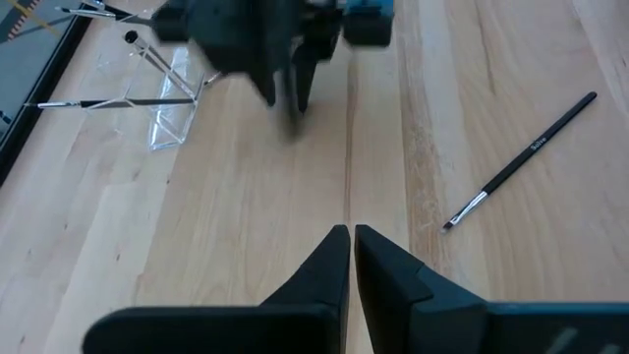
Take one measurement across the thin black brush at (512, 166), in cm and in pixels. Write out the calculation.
Real size ≈ 13.9 cm
Opposite edges: (444, 229), (593, 92)
Size in pixels = √((593 − 444)² + (229 − 92)²) = 202 px
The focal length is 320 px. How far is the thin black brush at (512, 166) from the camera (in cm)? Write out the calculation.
Depth = focal length × real size / size in pixels = 320 × 13.9 / 202 = 22.0 cm
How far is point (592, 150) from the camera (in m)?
0.202
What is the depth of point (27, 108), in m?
0.473
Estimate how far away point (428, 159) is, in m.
0.237
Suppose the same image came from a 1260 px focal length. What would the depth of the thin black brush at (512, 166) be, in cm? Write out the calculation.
Depth = focal length × real size / size in pixels = 1260 × 13.9 / 202 = 86.7 cm
